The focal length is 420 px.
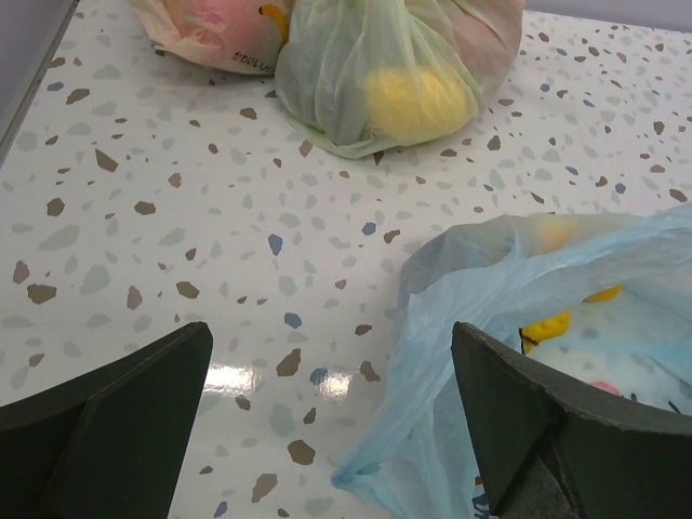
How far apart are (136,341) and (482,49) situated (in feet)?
1.330

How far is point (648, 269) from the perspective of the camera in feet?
0.880

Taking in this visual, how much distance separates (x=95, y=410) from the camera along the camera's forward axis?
0.080 m

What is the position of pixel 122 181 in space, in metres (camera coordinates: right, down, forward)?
(-0.214, -0.076, 0.389)

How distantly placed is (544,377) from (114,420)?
0.093 metres

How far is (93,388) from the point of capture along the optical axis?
8.8 cm

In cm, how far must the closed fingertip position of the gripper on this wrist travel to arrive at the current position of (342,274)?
22.9

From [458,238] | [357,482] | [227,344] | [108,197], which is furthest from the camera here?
[108,197]

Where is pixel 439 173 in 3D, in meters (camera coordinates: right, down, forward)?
(0.090, -0.093, 0.440)

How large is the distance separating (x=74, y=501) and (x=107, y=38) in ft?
1.752

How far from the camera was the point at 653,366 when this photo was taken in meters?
0.377

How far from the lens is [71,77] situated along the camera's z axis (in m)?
0.433

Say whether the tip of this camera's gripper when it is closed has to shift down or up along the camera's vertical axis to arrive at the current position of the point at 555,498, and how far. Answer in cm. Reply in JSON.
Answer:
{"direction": "down", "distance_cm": 1.9}

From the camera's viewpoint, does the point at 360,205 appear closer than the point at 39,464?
No

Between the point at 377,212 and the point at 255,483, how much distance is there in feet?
0.829

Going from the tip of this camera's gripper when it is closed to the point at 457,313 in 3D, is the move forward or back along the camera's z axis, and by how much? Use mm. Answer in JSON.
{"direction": "forward", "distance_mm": 62}

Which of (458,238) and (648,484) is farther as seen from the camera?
(458,238)

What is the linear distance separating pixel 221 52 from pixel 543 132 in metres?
0.360

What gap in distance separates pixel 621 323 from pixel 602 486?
1.286 feet

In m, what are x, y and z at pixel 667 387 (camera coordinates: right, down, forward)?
(0.279, 0.110, 0.369)

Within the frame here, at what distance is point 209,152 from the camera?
1.359 ft

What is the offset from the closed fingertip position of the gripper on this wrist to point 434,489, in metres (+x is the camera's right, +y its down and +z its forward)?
(0.053, 0.100, 0.081)

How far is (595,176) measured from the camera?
467 mm

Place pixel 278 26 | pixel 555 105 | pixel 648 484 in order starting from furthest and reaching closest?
1. pixel 555 105
2. pixel 278 26
3. pixel 648 484

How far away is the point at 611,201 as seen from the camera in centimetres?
45.5

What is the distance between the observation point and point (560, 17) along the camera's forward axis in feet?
1.927

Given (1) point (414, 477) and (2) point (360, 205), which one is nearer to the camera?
(1) point (414, 477)
